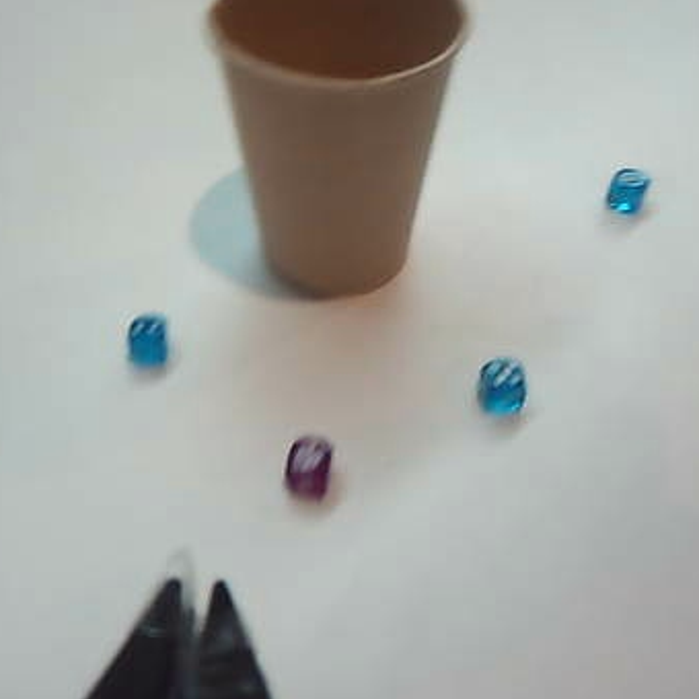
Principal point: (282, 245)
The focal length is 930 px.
Question: Give me the signed offset of the purple die from the camera along each of the axes x right, y down, z forward, in centimetres.
Answer: (0.9, 5.8, 26.1)

Question: Relative to the point where the closed fingertips meet, find the position of the paper cup along the camera axes x right, y down, z forward. Give the answer in centimetres.
Answer: (2.7, -10.6, 21.8)

